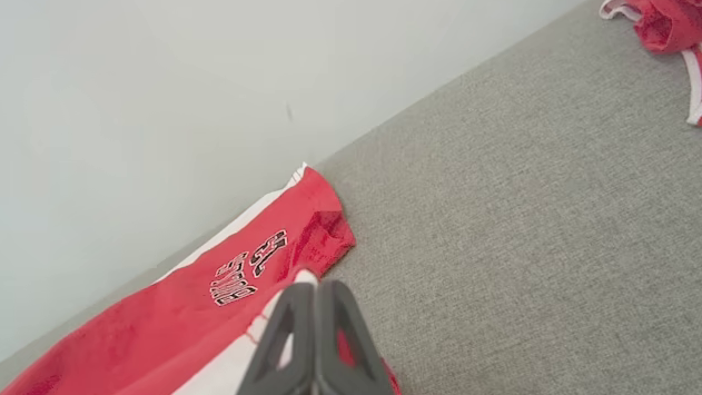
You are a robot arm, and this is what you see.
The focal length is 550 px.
the spot at (98,215) camera range:
656 millimetres
range to the spot at (16,59):
565 millimetres
the spot at (154,216) distance from viewpoint:
659 millimetres
distance from camera to the spot at (155,155):
621 millimetres
depth at the spot at (397,239):
293 millimetres
estimated 3D distance, the spot at (16,59) to the spot at (239,75):
226 millimetres
the spot at (11,17) camera depth:
545 millimetres
